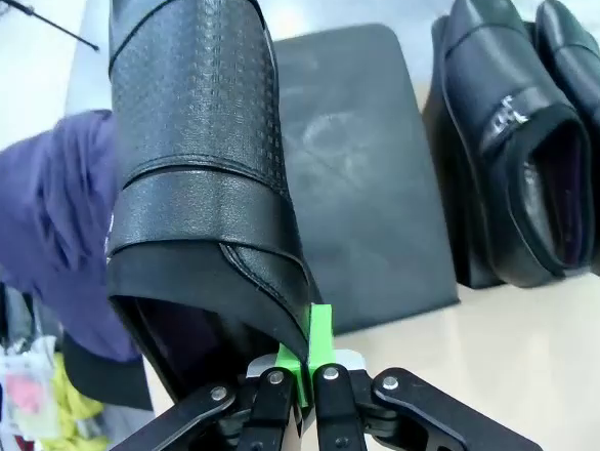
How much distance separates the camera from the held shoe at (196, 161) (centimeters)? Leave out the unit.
10.7
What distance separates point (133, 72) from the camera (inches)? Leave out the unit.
4.6
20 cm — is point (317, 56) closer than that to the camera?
no
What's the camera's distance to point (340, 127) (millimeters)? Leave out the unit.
292
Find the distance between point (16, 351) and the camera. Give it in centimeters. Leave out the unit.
112.6
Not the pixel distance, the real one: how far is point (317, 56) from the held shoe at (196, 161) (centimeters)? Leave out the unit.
22.5
